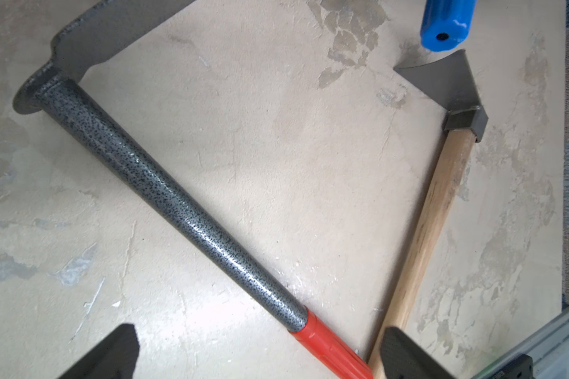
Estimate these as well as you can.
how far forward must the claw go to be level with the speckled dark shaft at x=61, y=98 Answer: 7.9cm.
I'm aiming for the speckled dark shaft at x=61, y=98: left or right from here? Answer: Left.
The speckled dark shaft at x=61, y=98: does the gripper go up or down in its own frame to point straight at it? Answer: Up.
